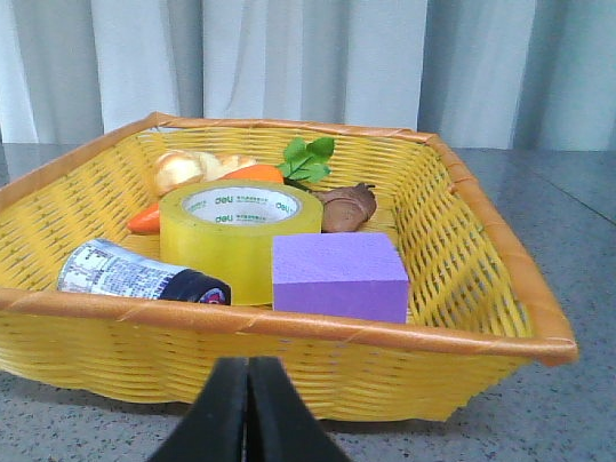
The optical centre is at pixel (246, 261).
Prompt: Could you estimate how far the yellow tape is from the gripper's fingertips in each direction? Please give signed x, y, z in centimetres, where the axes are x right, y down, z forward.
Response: (-0.7, -4.6, 21.2)

